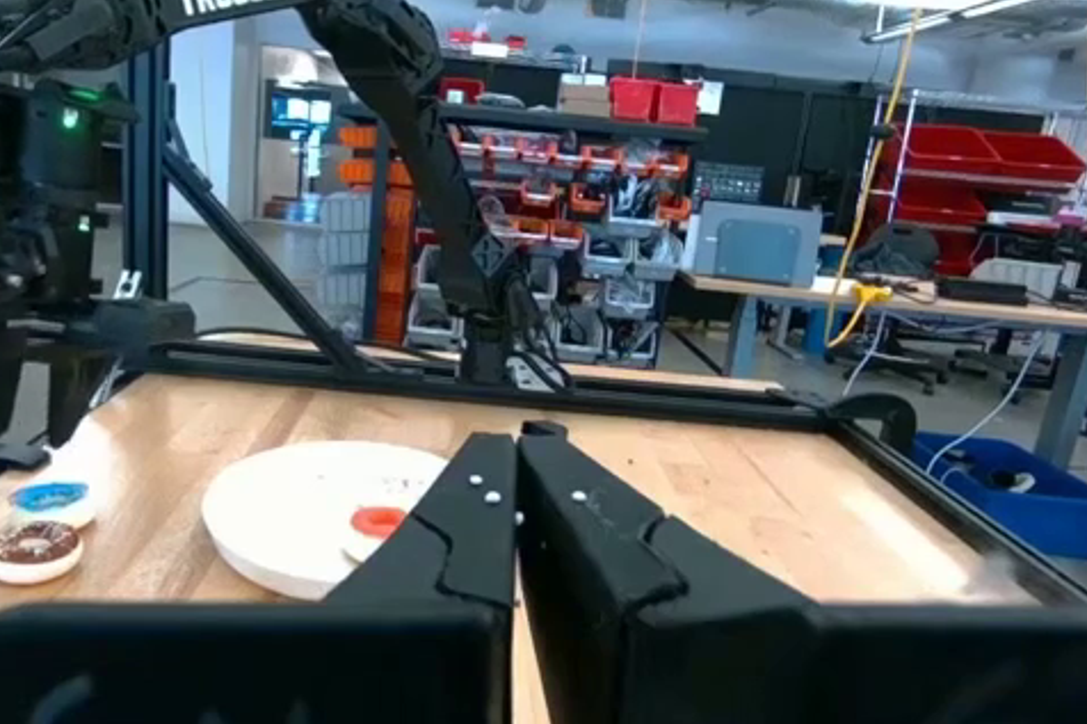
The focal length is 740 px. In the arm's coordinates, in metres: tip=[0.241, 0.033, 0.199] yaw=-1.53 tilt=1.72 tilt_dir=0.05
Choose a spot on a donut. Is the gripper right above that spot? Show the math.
Donut: at (37, 546)
Where the gripper would land: below the picture
Offset right in the picture ≈ -0.229 m
Offset up in the picture ≈ 0.281 m
Picture right, in the arm's axes = (cos(yaw), sin(yaw)) = (cos(-1.53), sin(-1.53)) = (0.041, -0.999)
Picture up, in the arm's axes = (-sin(yaw), cos(yaw)) = (0.999, 0.041)
Move = offset right · picture right + offset up · picture up = -0.229 · (0.041, -0.999) + 0.281 · (0.999, 0.041) = (0.271, 0.240) m
Target = tip + move = (0.241, 0.033) + (0.271, 0.240) = (0.512, 0.273) m
Length of the move = √(0.271² + 0.240²) = 0.362 m
Lined up (within 0.02 m)? 0.362 ≥ 0.02, so no
